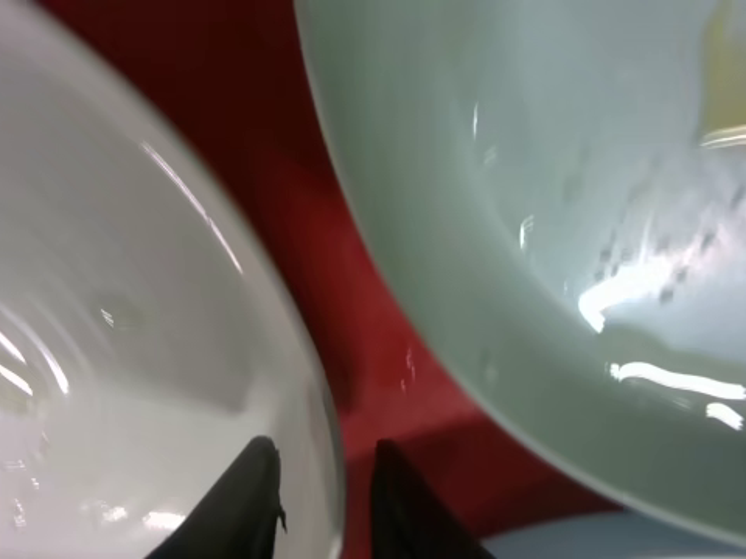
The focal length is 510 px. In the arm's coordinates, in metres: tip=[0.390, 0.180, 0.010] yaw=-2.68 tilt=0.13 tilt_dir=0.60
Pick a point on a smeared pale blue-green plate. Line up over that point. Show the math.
Smeared pale blue-green plate: pixel (574, 202)
Where the gripper would land: (326, 422)
Error right in the picture ≈ 0.038 m
Error up in the picture ≈ 0.049 m
Picture right, in the arm's axes = (cos(yaw), sin(yaw)) = (cos(-2.68), sin(-2.68)) = (-0.895, -0.445)
Picture up, in the arm's axes = (-sin(yaw), cos(yaw)) = (0.445, -0.895)
Move = error right × picture right + error up × picture up = 0.038 × (-0.895, -0.445) + 0.049 × (0.445, -0.895) = (-0.012, -0.061) m
New position = tip + move = (0.390, 0.180) + (-0.012, -0.061) = (0.378, 0.119) m
Distance to move = √((-0.012)² + (-0.061)²) = 0.062 m
Lined up before moving (within 0.02 m)? 0.062 ≥ 0.02, so no
